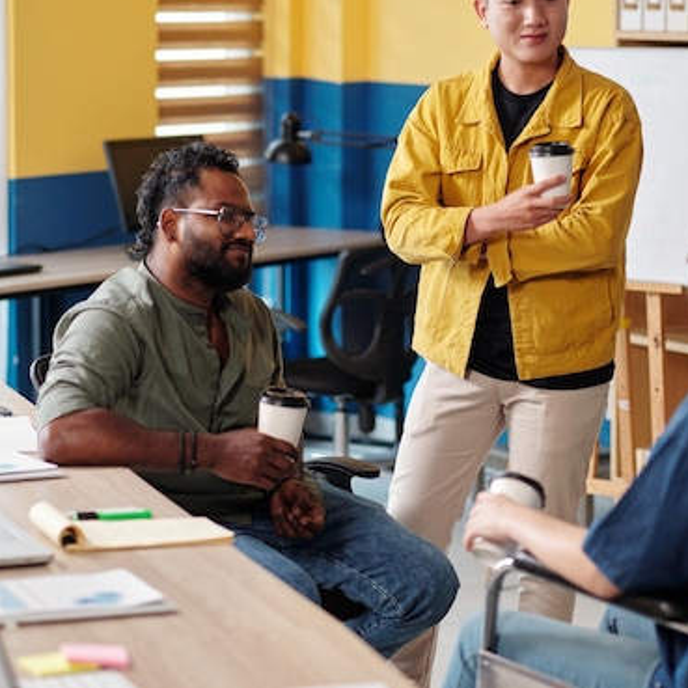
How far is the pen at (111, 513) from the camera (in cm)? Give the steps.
Edges: (69, 515), (152, 512)
True span parallel to the image plane ≈ 13.3 cm
Span in the image = sqrt((152 - 69)^2 + (515 - 512)^2) = 83 px
Focal length ≈ 1920 px
Depth = focal length * true span / span in the image = 1920 * 13.3 / 83 = 307.7 cm
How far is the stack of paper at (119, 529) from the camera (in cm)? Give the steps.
Edges: (29, 520), (232, 541)
True span parallel to the image plane ≈ 31.5 cm
Span in the image = sqrt((232 - 29)^2 + (541 - 520)^2) = 204 px
Depth = focal length * true span / span in the image = 1920 * 31.5 / 204 = 296.5 cm
